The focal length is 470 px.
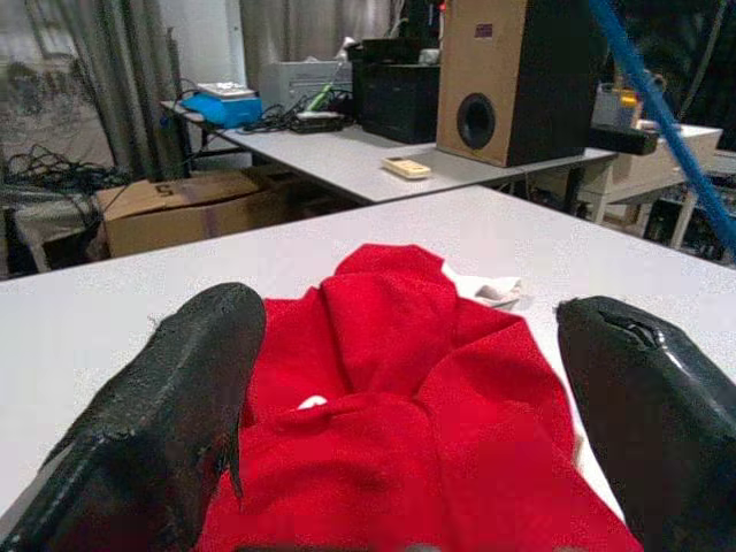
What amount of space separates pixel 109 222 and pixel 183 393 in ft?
3.940

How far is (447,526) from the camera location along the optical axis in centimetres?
18.8

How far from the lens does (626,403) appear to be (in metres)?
0.074

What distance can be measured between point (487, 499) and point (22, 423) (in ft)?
1.029

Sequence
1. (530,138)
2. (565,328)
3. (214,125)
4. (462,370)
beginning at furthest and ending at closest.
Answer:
(214,125)
(530,138)
(462,370)
(565,328)

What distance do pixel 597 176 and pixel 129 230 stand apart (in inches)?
45.33

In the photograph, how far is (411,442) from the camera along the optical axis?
0.220 metres

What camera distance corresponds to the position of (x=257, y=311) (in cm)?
9.8

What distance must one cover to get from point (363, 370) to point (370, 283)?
3.08 inches

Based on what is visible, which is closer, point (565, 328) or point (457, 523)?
point (565, 328)

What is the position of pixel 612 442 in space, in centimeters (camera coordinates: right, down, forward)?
(4.1, 2.9, 7.9)

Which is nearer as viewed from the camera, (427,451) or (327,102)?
(427,451)

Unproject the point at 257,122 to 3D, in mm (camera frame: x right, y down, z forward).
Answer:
(-325, -433, 1311)

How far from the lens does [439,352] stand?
0.937 feet

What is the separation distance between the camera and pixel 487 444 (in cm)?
21.5

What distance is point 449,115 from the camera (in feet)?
3.394

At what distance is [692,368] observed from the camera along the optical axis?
6.5cm

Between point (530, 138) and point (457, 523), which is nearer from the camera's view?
point (457, 523)

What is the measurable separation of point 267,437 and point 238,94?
127.3cm

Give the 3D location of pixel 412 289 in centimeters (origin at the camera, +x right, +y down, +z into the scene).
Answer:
(2.8, 1.0, 32.3)

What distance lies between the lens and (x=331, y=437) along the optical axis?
0.223 m

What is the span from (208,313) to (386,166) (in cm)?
87.4

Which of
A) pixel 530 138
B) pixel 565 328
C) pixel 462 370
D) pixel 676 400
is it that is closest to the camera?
pixel 676 400
